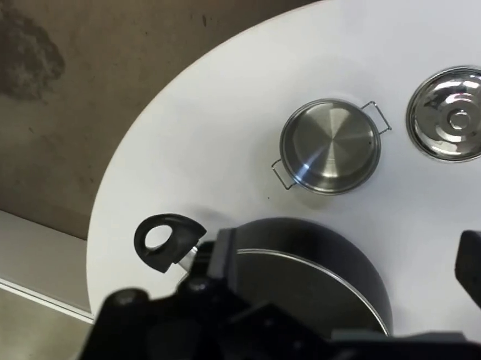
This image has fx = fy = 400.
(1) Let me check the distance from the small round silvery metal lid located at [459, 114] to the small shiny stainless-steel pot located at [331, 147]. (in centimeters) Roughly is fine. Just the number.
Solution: 13
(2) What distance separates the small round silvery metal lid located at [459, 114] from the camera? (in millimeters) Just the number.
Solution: 396
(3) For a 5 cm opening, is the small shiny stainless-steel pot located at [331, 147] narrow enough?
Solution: no
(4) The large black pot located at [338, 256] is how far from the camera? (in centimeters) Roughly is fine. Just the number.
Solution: 41
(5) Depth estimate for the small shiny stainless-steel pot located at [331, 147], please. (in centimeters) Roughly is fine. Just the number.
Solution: 44
